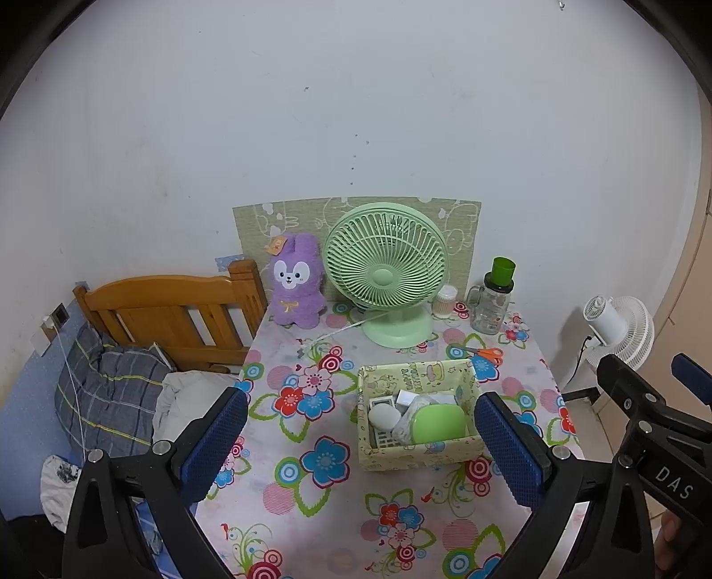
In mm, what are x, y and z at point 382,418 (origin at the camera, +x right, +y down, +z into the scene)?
(38, 174, 421)

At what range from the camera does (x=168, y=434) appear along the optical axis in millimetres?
490

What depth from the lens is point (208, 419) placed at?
0.084 m

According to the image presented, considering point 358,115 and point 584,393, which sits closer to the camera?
point 358,115

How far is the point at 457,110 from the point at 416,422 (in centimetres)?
60.6

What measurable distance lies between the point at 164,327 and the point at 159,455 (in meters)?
0.975

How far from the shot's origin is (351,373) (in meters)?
0.561

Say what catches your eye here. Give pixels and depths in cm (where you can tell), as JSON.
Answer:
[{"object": "scissors", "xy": [483, 353], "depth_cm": 57.8}, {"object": "glass jar", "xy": [492, 303]}]

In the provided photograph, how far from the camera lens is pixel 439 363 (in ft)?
1.464

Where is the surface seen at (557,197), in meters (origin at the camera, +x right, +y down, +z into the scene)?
(0.514, -0.297, 0.527)

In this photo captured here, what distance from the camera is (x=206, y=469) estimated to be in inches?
2.80

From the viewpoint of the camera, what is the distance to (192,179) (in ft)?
1.735

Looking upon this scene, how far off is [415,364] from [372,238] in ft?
0.713

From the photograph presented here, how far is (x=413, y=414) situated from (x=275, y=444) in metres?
0.249

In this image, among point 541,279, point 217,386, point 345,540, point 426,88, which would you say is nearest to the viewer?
point 345,540

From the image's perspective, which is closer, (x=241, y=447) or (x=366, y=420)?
(x=366, y=420)

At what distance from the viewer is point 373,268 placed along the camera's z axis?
437 millimetres

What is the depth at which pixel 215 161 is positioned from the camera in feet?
1.666
